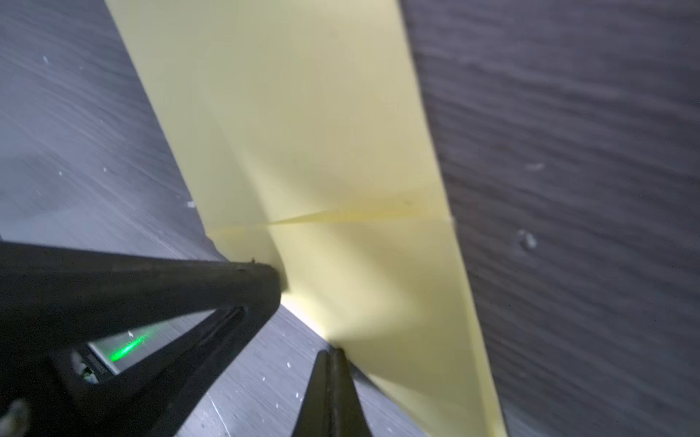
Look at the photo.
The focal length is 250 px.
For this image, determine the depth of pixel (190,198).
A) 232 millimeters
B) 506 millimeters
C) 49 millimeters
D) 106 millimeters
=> D
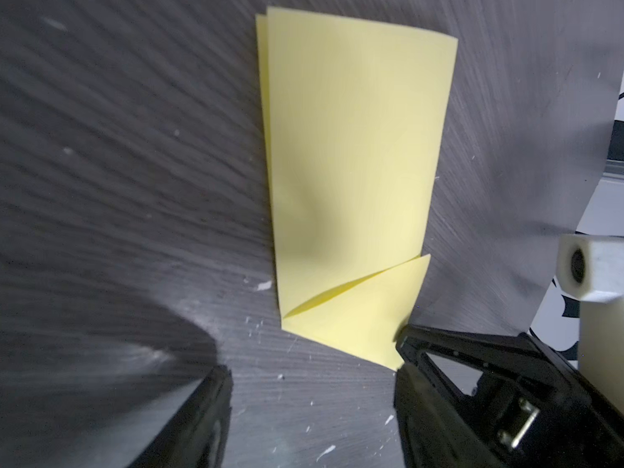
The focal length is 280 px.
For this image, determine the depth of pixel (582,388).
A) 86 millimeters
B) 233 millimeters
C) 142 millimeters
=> C
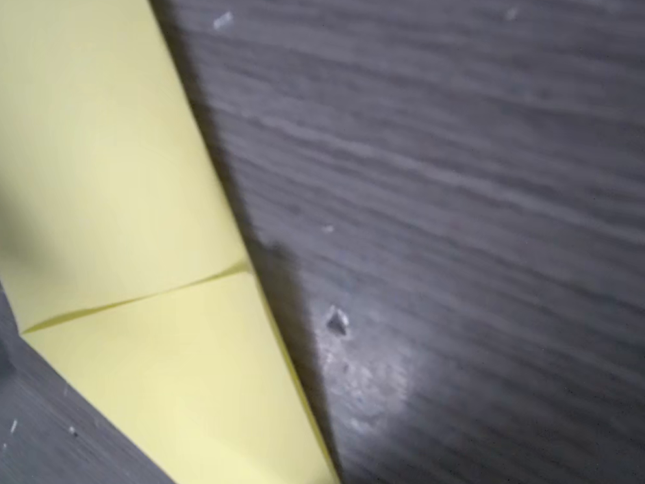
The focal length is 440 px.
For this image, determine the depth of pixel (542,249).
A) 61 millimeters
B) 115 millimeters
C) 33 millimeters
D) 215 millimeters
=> A
